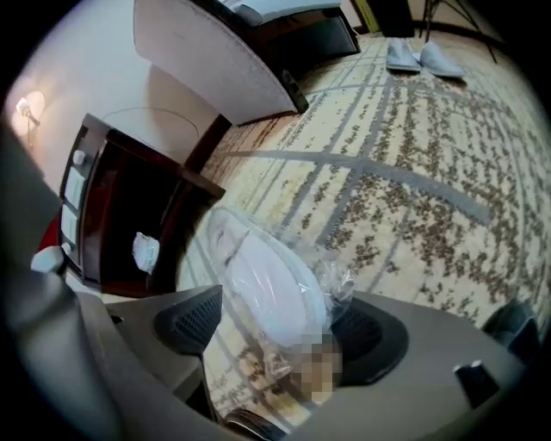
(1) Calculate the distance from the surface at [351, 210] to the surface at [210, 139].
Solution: Roughly 912 millimetres
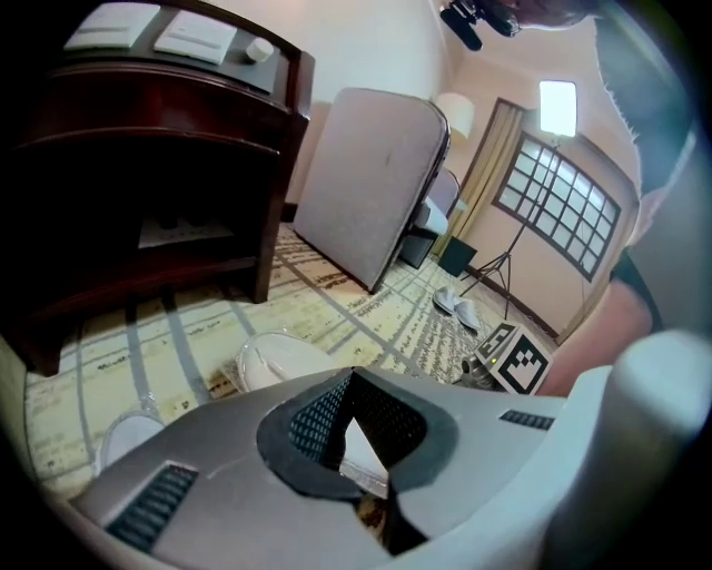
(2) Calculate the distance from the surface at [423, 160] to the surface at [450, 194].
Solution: Roughly 637 millimetres
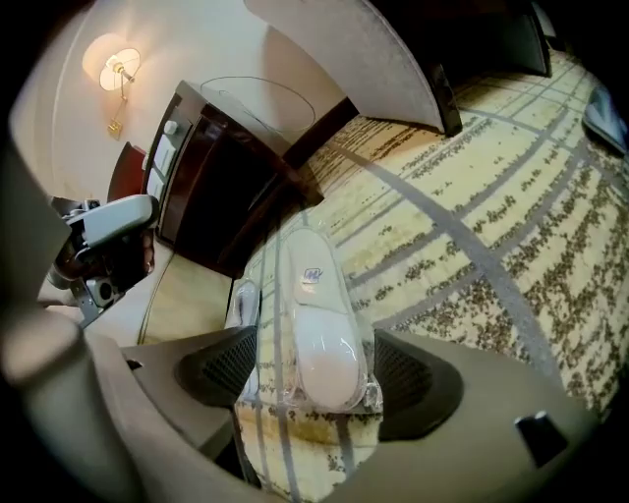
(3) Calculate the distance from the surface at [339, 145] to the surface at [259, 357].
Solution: Roughly 754 millimetres
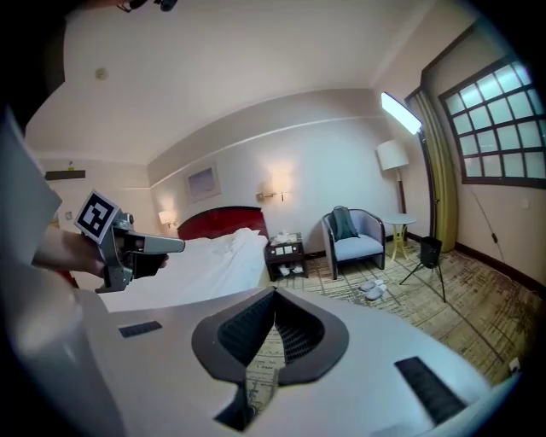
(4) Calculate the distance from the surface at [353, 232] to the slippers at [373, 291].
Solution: Roughly 805 millimetres
